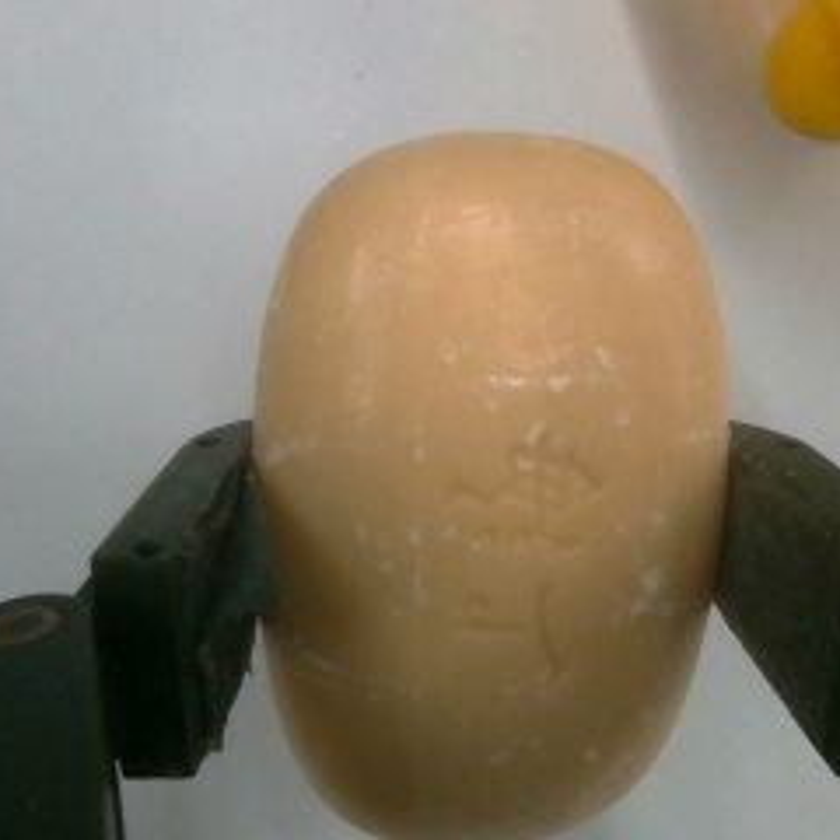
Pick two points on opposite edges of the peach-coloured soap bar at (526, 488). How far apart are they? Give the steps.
True size ≈ 5.3 cm
Endpoints: (264, 488), (722, 488)
Size in the image = 722 − 264 = 458 px
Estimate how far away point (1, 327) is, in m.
0.150
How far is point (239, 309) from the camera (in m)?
0.153
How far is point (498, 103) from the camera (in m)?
0.158
